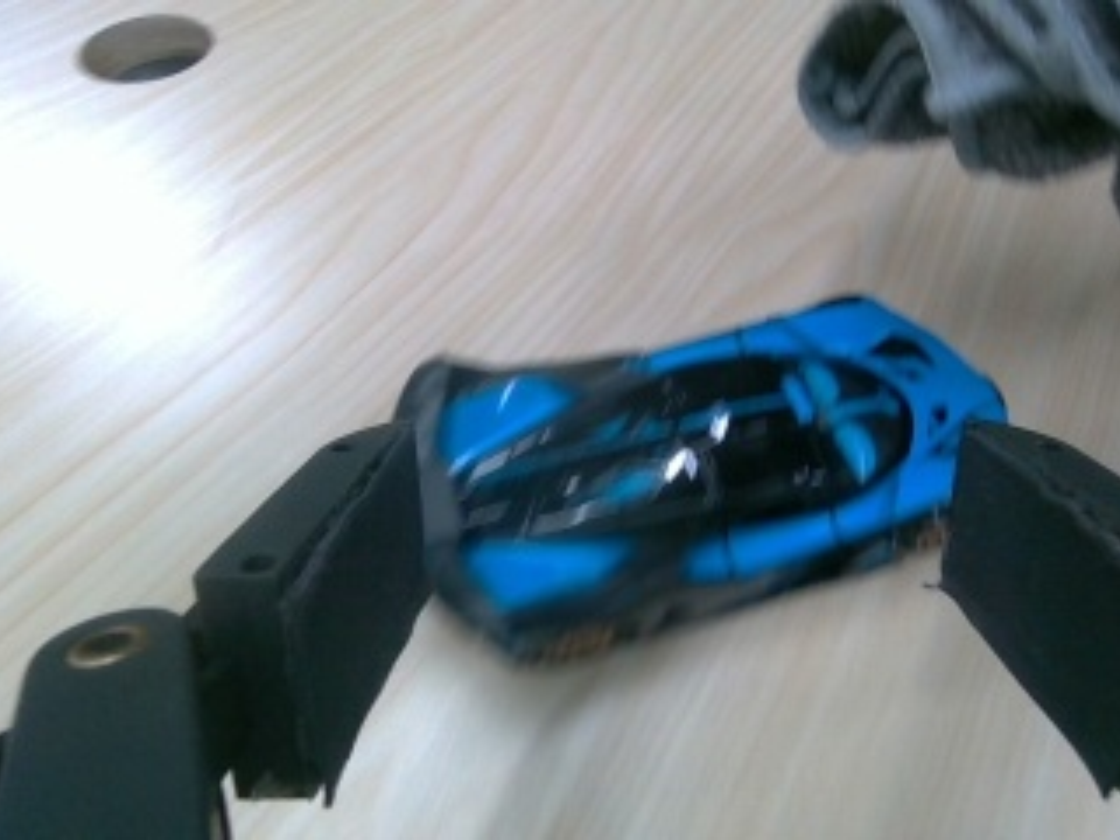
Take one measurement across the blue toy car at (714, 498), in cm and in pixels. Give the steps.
True size ≈ 6.2 cm
Endpoints: (691, 343), (731, 603)
Size in pixels = √((731 - 691)² + (603 - 343)²) = 263 px
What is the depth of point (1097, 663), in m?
0.066
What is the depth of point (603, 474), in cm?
16.3
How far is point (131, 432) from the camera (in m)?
0.198
